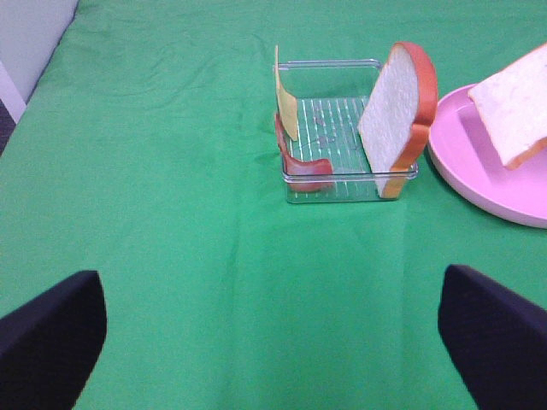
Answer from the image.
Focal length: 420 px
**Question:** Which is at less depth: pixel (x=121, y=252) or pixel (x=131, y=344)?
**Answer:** Pixel (x=131, y=344).

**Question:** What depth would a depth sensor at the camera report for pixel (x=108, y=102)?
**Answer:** About 0.551 metres.

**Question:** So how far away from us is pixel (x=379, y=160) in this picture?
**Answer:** About 0.447 metres.

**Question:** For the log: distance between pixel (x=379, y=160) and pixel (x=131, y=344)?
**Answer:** About 0.296 metres.

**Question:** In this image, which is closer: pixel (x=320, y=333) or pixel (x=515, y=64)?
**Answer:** Pixel (x=320, y=333).

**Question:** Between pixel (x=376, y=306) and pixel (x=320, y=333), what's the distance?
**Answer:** About 0.057 metres.

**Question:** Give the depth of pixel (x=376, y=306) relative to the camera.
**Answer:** About 0.376 metres.

